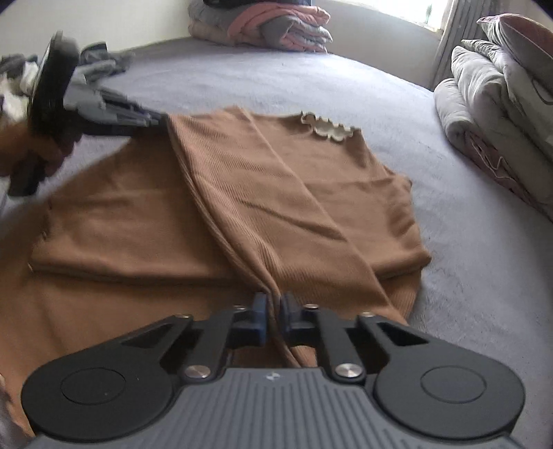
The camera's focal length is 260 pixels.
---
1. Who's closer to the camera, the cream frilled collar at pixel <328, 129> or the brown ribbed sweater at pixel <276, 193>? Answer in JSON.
{"answer": "brown ribbed sweater"}
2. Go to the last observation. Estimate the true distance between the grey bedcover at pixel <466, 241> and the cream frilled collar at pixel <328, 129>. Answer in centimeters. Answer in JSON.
{"answer_cm": 25.7}
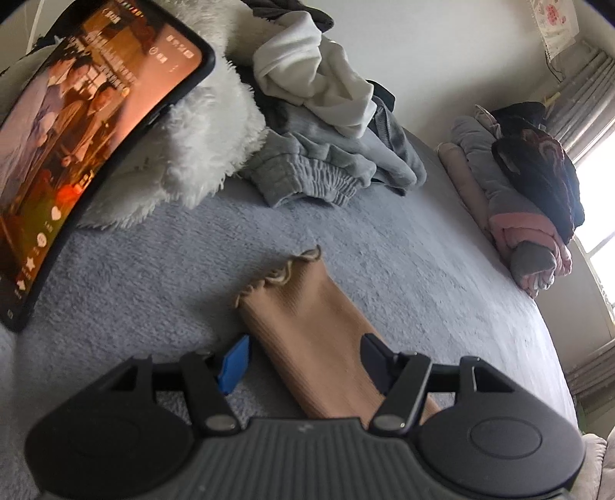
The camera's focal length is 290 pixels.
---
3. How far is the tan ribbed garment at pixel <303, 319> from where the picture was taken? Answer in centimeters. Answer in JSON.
{"answer_cm": 17.7}
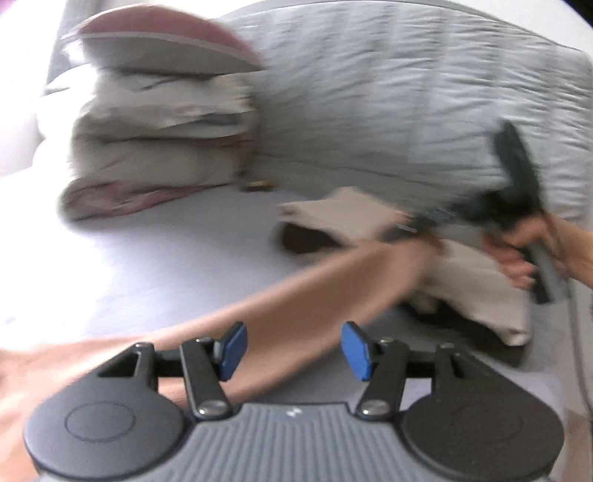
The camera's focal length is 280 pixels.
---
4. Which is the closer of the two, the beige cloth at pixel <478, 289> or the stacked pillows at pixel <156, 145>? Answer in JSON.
{"answer": "beige cloth"}
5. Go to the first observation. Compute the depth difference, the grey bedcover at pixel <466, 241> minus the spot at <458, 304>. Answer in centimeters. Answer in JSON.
{"answer_cm": 6.2}
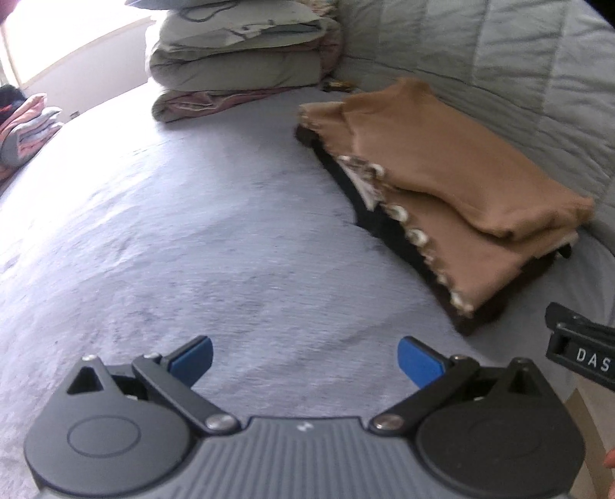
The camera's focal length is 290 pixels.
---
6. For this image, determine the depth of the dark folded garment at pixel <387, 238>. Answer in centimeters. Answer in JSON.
{"answer_cm": 26.0}
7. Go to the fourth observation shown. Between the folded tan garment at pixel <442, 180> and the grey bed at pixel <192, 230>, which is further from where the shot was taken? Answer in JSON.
{"answer": "grey bed"}
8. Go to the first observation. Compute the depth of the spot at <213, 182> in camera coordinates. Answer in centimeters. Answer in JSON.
{"answer_cm": 23.2}
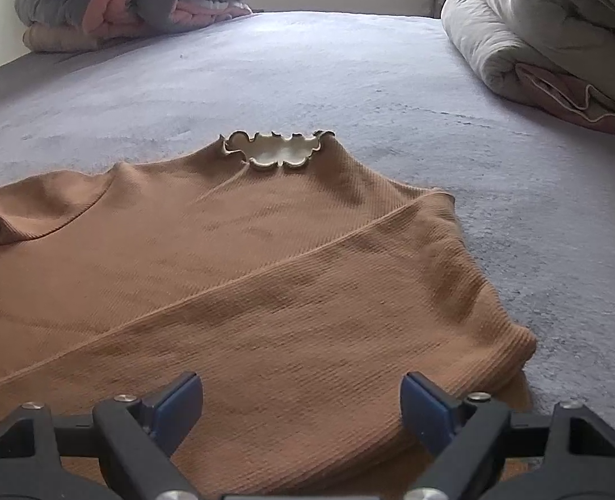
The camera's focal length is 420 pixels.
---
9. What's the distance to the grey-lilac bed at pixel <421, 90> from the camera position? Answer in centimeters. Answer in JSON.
{"answer_cm": 51.8}
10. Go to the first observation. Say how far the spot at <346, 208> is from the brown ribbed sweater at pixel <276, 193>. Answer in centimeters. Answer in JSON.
{"answer_cm": 7.2}
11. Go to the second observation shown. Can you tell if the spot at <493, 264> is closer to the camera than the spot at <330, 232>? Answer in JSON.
{"answer": false}
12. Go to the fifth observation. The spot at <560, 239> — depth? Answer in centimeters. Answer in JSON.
{"answer_cm": 26.0}
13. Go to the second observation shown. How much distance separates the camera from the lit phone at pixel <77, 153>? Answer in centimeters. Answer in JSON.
{"answer_cm": 7.4}
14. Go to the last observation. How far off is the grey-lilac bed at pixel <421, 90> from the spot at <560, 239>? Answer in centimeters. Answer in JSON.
{"answer_cm": 32.9}
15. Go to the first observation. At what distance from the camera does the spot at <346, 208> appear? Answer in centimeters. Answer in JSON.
{"answer_cm": 25.0}
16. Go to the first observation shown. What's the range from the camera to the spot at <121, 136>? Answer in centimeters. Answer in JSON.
{"answer_cm": 22.9}
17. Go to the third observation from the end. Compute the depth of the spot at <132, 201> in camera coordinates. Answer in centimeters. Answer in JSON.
{"answer_cm": 47.7}
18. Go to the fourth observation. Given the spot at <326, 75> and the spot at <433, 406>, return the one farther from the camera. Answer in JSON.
{"answer": "spot at <326, 75>"}
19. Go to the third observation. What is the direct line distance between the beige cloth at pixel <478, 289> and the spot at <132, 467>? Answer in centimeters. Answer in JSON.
{"answer_cm": 35.6}
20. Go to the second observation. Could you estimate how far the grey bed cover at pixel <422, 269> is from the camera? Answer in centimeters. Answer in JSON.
{"answer_cm": 35.2}
